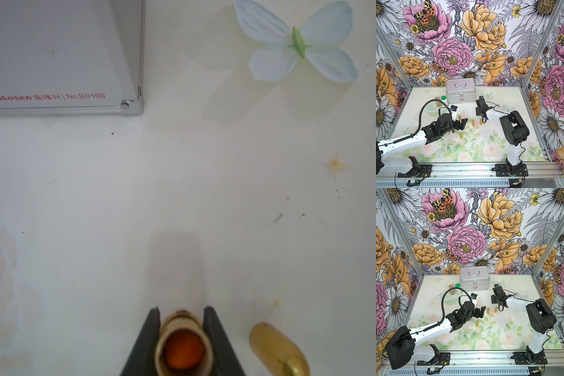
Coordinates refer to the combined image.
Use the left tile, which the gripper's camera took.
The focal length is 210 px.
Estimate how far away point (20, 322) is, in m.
0.132
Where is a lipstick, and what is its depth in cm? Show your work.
Pixel: (184, 348)
Opposite edges: (157, 342), (210, 342)
Apparent span = 210 - 157 = 53 px
Actual span: about 1.7 cm
Distance = focal length * actual span / apparent span = 210 * 1.7 / 53 = 6.7 cm
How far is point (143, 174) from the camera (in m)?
0.154
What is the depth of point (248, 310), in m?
0.133
